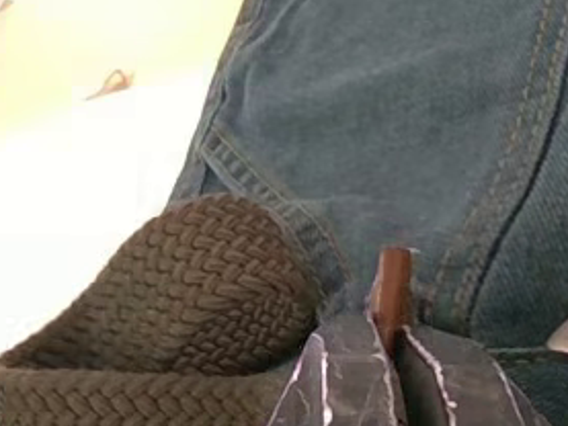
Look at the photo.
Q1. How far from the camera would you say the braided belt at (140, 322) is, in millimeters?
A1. 186 mm.

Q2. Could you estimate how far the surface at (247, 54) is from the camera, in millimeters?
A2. 313 mm.

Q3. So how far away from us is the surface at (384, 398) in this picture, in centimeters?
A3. 7.4 cm.

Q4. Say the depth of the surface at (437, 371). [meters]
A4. 0.080 m.

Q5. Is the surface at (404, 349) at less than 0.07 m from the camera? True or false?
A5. False.

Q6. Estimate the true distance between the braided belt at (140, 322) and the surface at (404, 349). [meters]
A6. 0.099 m.

